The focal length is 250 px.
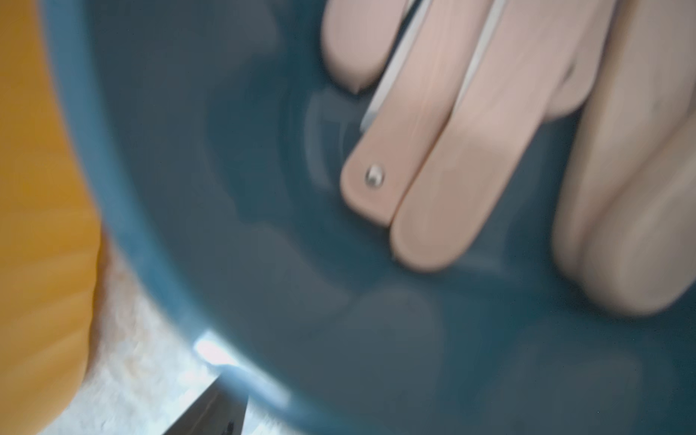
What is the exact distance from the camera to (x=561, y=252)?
0.079 metres

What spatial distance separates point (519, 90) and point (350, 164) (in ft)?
0.158

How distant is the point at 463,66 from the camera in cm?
7.1

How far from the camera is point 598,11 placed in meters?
0.070

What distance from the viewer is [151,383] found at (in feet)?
0.351

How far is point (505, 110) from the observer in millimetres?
71

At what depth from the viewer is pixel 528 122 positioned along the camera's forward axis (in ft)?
0.232

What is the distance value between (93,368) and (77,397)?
0.063 ft

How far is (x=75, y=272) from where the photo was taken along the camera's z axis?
89 mm

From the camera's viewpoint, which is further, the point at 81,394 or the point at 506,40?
the point at 81,394

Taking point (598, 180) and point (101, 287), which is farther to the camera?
point (101, 287)

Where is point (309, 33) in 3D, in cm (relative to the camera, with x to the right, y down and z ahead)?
(-1.2, -5.1, 7.7)

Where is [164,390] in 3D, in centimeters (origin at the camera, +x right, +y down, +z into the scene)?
(-8.3, 7.3, 10.7)

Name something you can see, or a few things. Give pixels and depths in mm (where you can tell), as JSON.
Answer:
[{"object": "blue box", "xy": [162, 188]}, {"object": "pink knives", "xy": [447, 168], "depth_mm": 72}]

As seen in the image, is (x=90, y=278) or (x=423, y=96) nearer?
(x=423, y=96)

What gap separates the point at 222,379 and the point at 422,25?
87mm

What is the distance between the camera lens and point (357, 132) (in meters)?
0.084

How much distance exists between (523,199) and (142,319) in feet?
0.511
